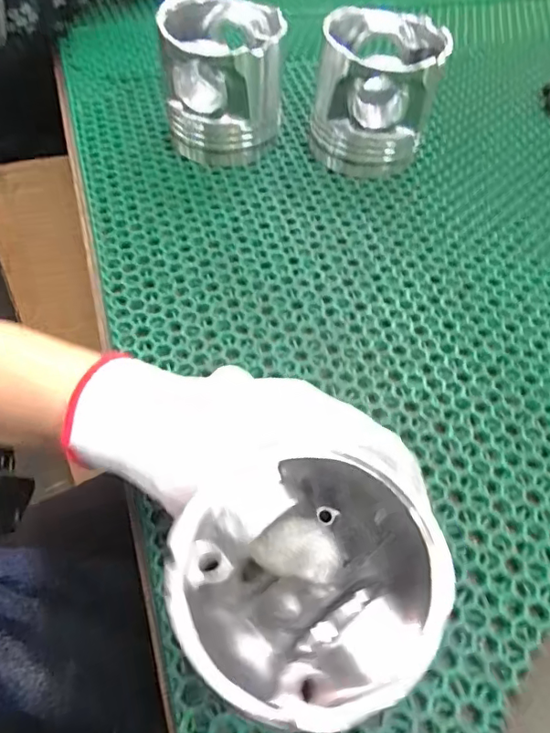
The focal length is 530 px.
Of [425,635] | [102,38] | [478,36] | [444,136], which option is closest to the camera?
[425,635]

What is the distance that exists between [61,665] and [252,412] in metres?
0.327

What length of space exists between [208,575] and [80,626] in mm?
312

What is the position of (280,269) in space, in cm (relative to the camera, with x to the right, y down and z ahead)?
(0.4, -6.8, 38.3)

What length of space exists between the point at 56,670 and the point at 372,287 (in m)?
0.382

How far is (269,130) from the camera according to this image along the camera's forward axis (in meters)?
0.444

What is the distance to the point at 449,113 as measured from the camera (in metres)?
0.513

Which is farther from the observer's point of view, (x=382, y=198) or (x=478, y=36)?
(x=478, y=36)

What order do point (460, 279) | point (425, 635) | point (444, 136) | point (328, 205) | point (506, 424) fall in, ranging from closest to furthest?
point (425, 635), point (506, 424), point (460, 279), point (328, 205), point (444, 136)

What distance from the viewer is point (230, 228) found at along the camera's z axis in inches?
15.94

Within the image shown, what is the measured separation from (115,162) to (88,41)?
196 mm

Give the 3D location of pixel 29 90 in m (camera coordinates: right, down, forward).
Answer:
(-0.305, -0.339, 0.675)

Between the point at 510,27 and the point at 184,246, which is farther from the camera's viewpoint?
the point at 510,27

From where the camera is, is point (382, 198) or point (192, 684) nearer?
point (192, 684)

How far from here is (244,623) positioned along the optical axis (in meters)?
0.209

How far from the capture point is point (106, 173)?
0.430m

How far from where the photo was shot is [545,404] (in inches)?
12.79

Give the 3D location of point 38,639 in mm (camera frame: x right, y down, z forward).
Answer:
(-184, 214, 393)

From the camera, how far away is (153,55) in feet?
1.684

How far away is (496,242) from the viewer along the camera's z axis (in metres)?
0.413

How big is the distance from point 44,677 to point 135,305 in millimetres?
297

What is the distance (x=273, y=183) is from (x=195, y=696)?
14.44 inches

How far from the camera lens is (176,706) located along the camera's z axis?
217mm
